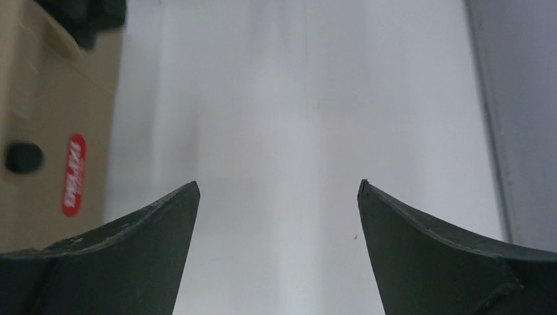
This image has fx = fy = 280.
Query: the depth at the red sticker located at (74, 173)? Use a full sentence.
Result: Seen from the camera, the red sticker located at (74, 173) lies at a depth of 0.26m.
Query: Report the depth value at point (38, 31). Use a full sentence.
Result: From where the picture was taken, point (38, 31) is about 0.20m away.
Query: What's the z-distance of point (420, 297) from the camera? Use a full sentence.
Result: From where the picture was taken, point (420, 297) is about 0.08m away.
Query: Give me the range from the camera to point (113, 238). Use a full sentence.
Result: Looking through the camera, point (113, 238) is about 0.08m away.
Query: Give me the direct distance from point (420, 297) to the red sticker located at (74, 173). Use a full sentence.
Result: The distance separating point (420, 297) and the red sticker located at (74, 173) is roughly 0.29m.
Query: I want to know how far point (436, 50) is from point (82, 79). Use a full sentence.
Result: Measured in 3D, the distance from point (436, 50) to point (82, 79) is 0.42m.
